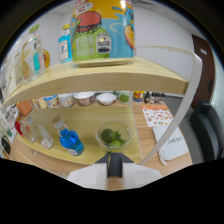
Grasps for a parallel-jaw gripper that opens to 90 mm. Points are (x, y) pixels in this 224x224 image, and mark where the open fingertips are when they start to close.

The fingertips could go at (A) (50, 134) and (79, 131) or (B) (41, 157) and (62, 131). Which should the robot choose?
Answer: A

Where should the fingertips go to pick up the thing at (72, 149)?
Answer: [[53, 146], [75, 120]]

